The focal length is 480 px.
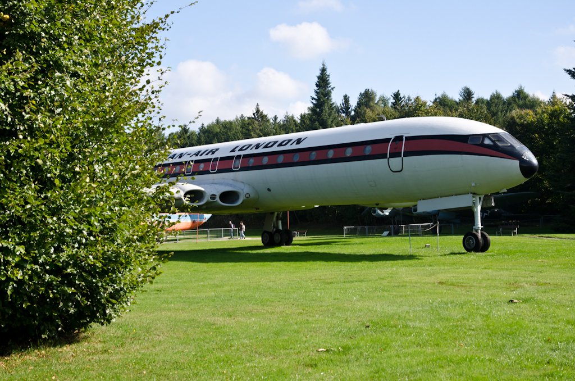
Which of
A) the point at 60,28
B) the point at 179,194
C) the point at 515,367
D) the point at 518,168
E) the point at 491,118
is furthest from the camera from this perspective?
the point at 491,118

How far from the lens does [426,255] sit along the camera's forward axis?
53.9 ft

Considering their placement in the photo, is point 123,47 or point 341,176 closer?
point 123,47

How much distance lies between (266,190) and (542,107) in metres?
42.0

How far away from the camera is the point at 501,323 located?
6379mm

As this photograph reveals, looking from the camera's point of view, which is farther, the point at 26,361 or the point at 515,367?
the point at 26,361

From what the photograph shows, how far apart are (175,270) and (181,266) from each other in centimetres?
125

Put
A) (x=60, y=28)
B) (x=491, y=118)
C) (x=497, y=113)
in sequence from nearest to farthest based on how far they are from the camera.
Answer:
(x=60, y=28), (x=491, y=118), (x=497, y=113)

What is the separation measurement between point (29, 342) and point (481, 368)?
547 centimetres

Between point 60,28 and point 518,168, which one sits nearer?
point 60,28

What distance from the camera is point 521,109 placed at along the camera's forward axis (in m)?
72.8

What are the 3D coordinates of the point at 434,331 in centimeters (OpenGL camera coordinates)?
(189, -180, -617)

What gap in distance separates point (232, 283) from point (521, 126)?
1711 inches

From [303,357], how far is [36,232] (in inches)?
123

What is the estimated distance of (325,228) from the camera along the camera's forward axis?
188 ft

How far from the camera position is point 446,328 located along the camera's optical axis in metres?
6.28

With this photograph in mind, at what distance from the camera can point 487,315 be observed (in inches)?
271

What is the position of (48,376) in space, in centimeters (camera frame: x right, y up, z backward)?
(-254, -198, -511)

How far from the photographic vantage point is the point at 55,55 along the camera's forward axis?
5652 millimetres

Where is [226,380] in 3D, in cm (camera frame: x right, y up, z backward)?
(-61, -189, -481)

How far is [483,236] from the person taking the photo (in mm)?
16328

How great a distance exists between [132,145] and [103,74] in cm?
93

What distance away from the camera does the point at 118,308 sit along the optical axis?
20.9 feet
